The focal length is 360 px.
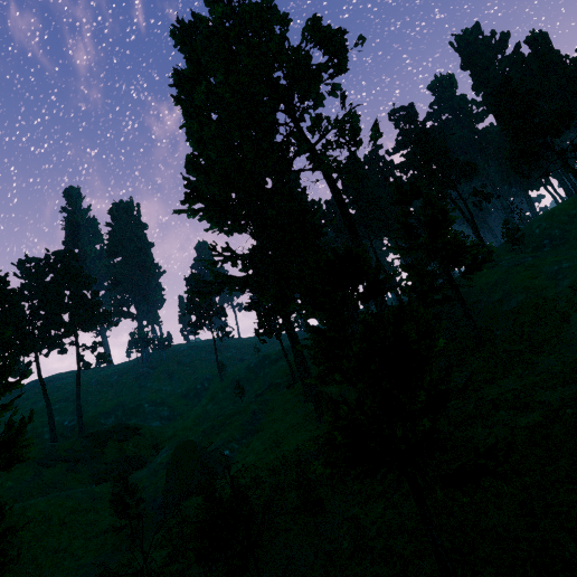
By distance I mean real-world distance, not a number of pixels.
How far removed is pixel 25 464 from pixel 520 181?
10018 centimetres

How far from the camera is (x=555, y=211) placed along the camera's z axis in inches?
2229

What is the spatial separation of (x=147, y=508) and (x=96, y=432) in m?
26.3

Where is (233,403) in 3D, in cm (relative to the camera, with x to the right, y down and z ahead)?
(-1015, 2107, 6764)

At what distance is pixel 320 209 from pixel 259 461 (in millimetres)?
34266

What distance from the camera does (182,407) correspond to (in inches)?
2901

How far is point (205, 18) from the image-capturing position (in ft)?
142

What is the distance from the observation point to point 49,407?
6379 cm

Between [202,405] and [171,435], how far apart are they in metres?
7.70

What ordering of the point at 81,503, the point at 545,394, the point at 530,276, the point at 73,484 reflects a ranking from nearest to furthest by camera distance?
the point at 545,394 → the point at 530,276 → the point at 81,503 → the point at 73,484

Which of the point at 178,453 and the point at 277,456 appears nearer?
the point at 277,456

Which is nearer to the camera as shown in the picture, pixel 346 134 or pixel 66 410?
pixel 346 134

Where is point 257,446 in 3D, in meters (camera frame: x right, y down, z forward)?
(-3.29, 17.15, 39.96)

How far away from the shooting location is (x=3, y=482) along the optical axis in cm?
4758

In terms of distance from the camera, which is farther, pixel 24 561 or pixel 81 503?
pixel 81 503

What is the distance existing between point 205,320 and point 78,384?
82.9 feet

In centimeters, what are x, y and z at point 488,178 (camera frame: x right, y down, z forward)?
(4327, -2395, 7531)

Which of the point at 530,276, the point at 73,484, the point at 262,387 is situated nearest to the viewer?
the point at 530,276

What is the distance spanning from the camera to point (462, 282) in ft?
159

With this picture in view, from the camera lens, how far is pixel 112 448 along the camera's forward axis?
2294 inches

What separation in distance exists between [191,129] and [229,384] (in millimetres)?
47814

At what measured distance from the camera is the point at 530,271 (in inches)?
1503

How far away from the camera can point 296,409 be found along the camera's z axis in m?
46.5
